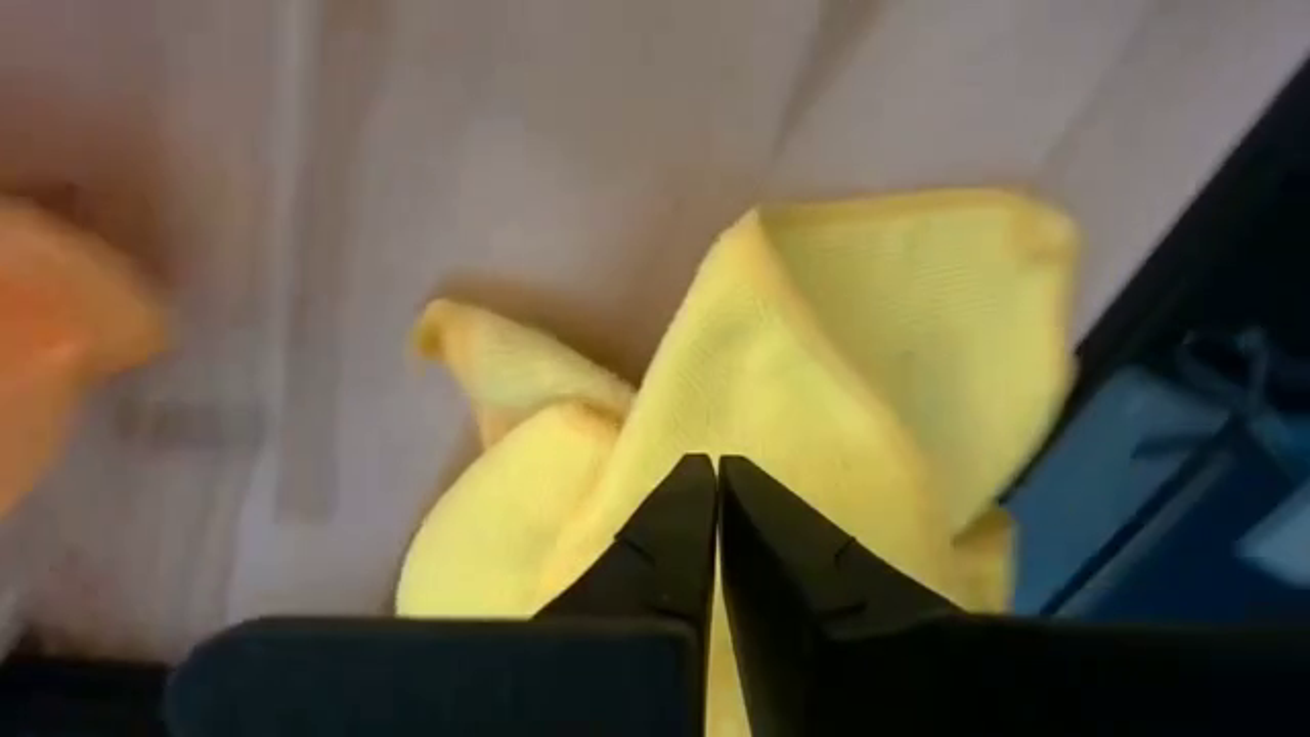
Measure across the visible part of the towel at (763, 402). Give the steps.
Physical size ≈ 17.2 cm
Endpoints: (471, 406), (1062, 399)
Apparent size = √((1062 − 471)² + (406 − 399)²) = 591 px
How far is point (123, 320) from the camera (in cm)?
13.4
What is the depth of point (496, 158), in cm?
15.4
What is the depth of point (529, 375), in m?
0.167
